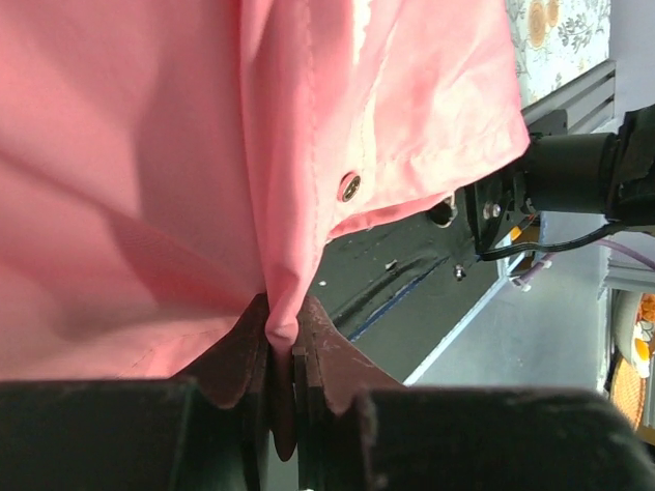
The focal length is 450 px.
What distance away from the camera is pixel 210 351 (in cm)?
9.1

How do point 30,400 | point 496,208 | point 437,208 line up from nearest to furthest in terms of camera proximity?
point 30,400 < point 437,208 < point 496,208

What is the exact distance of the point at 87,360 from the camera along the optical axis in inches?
5.47

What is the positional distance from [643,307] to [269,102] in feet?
2.808

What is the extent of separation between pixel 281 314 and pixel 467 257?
25.7cm

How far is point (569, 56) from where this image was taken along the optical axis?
0.463 m

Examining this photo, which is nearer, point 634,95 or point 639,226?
point 639,226

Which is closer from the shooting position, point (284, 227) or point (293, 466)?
point (284, 227)

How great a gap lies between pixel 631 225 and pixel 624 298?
1.685ft

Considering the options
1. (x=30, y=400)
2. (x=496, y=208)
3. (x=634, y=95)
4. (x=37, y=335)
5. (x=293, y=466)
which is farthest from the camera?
(x=634, y=95)

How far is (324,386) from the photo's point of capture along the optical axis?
0.073 m

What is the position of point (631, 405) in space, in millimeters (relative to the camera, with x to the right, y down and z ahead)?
(549, 290, 838)

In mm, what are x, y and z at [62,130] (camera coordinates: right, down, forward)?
(-74, -32, 118)

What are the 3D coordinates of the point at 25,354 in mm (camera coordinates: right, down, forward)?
(-91, 33, 127)

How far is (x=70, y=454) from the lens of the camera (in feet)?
0.093

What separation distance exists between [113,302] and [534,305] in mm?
422

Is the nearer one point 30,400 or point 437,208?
point 30,400

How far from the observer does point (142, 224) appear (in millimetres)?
136

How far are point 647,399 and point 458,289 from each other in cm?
101.1

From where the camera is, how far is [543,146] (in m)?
0.363

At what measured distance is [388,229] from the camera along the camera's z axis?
0.266m

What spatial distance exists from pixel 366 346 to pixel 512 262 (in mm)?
207

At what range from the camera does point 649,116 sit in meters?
0.312
